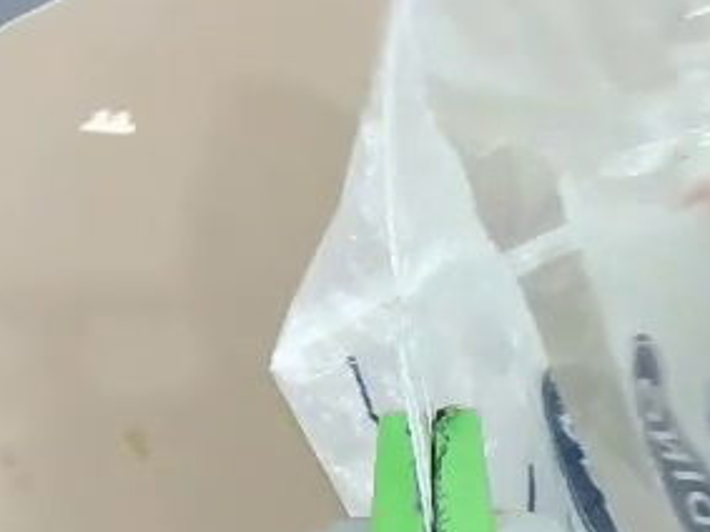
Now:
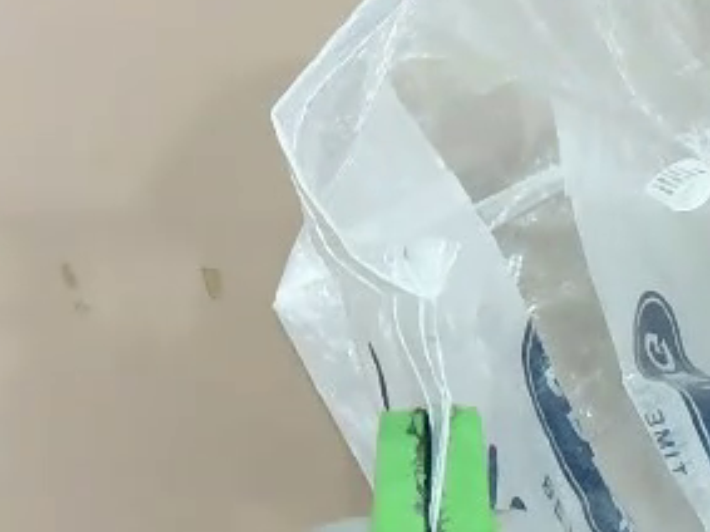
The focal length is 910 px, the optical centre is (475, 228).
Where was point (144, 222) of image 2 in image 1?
[59, 394]
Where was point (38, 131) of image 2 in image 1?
out of view
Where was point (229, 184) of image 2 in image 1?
[132, 345]
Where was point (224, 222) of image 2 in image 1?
[134, 382]
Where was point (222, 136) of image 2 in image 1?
[117, 299]
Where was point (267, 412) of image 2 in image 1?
out of view
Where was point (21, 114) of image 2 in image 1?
out of view
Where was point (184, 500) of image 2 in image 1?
out of view
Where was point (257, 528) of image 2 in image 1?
out of view
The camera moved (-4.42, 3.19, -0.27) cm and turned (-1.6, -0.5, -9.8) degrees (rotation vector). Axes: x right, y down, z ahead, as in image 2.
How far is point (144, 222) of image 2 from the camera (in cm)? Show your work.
Match in image 1: (59, 394)
Lens distortion: too large to triangulate
Estimated depth ≈ 35.6 cm
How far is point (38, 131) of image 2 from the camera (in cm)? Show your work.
Match in image 1: out of view, so can't triangulate
Estimated depth ≈ 34.9 cm
